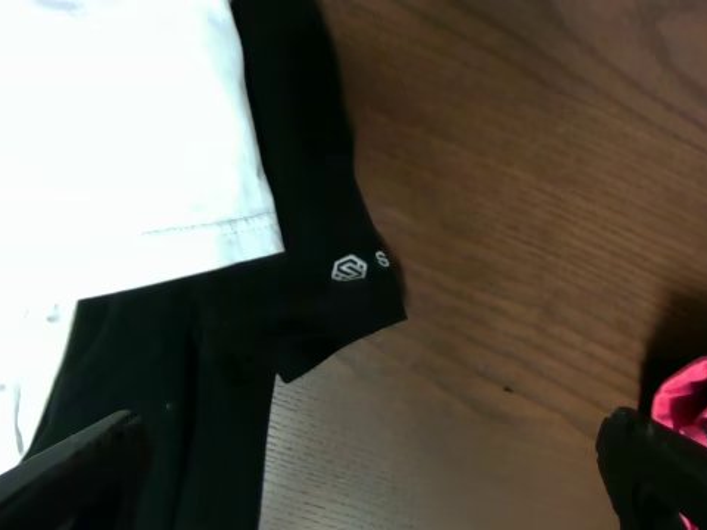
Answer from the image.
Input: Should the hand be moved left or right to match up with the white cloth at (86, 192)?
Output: left
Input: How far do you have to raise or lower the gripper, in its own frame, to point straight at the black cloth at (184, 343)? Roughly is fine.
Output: The gripper should go 7 centimetres down.
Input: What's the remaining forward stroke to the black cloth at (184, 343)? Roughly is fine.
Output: Estimated 13 centimetres.
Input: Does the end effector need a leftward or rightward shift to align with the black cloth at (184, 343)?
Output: That's left.
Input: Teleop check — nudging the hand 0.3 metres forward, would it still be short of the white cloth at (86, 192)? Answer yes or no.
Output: no
